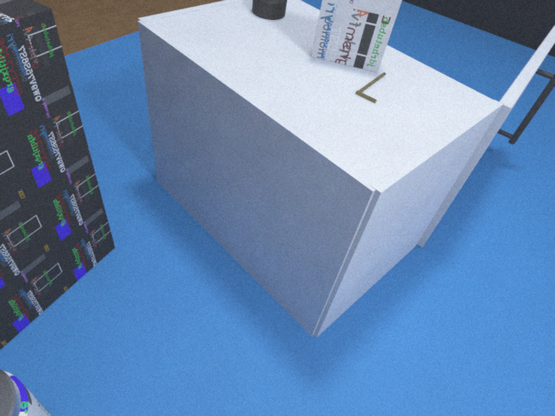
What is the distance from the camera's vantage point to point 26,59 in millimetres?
310

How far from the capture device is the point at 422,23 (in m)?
1.217

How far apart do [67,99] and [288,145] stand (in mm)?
201

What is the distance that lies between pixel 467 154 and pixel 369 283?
7.61 inches

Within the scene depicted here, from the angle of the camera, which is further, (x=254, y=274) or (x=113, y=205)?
(x=113, y=205)

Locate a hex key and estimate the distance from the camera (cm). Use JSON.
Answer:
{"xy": [366, 87], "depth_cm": 40.5}

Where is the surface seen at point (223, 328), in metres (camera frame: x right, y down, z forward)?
(-0.063, 0.141, 0.473)

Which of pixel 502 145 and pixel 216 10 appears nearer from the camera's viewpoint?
pixel 216 10

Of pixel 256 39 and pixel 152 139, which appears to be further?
pixel 152 139

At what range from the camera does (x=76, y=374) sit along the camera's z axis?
41.7 cm

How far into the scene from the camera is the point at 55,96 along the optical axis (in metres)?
0.348

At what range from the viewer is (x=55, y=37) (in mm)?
324

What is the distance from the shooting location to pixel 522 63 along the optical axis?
1.110 m

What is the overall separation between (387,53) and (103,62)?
618 mm

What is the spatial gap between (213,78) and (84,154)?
0.497 feet

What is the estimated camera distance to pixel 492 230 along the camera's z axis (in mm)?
644

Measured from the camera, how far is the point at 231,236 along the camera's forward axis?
0.517m

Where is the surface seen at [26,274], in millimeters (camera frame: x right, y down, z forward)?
(-254, 67, 408)
